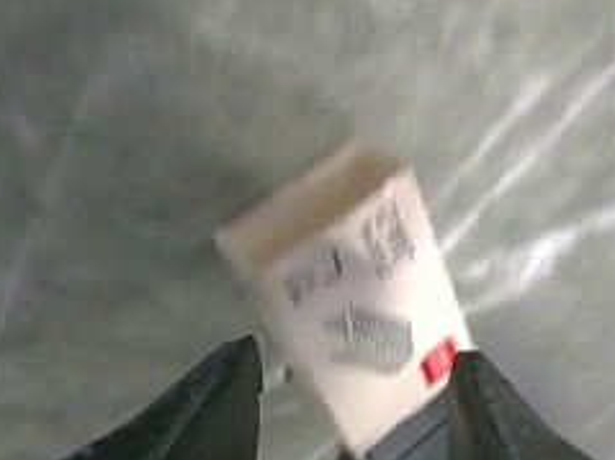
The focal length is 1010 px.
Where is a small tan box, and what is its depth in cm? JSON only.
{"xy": [335, 253], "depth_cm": 16.7}
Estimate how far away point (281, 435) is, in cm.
20.4
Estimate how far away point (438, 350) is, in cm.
19.8
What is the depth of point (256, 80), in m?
0.15
